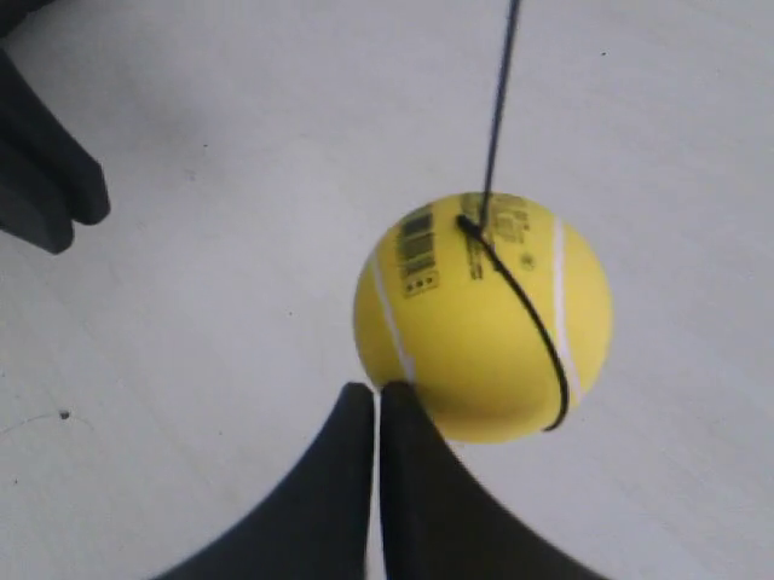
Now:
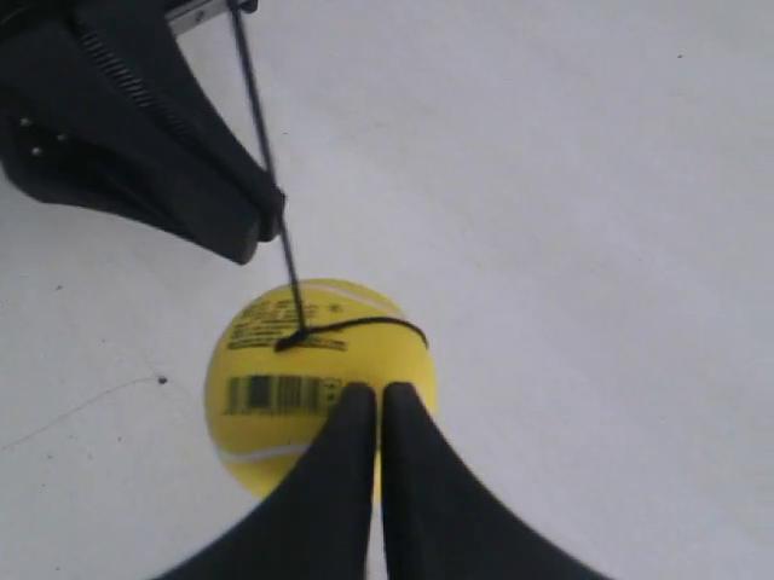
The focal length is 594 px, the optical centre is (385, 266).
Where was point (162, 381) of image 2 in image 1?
[64, 416]
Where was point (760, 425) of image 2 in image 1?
[681, 422]
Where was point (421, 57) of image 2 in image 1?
[343, 65]
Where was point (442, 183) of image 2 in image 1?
[363, 191]
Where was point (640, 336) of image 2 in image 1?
hidden
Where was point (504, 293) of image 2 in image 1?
hidden
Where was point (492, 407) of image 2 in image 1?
hidden
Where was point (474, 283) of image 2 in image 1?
hidden
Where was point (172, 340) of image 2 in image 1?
[76, 371]
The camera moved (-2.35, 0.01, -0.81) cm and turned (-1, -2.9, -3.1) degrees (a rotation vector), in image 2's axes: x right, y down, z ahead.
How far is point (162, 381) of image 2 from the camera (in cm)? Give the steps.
In image 1: (64, 416)
Lens distortion: small
With the camera's turn undone = (64, 416) rotated by (1, 2.9, 3.1) degrees = (96, 385)
Disparity in x = 96 - 162 = -66 px
Pixels from centre = 96 - 385 = -289 px
Depth = (focal length × move right - pixels from centre × move ahead) / disparity = (594 × (-2.35) - (-289) × (-0.81)) / (-66) = (-1395.9 - 234.09) / (-66) = -1629.99 / (-66) = 24.7 cm
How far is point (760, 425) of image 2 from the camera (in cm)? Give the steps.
In image 1: (681, 422)
Lens distortion: small
With the camera's turn undone = (681, 422) rotated by (1, 2.9, 3.1) degrees = (709, 432)
Disparity in x = 709 - 760 = -51 px
Pixels from centre = 709 - 385 = 324 px
Depth = (focal length × move right - pixels from centre × move ahead) / disparity = (594 × (-2.35) - 324 × (-0.81)) / (-51) = (-1395.9 - (-262.44)) / (-51) = -1133.46 / (-51) = 22.2 cm
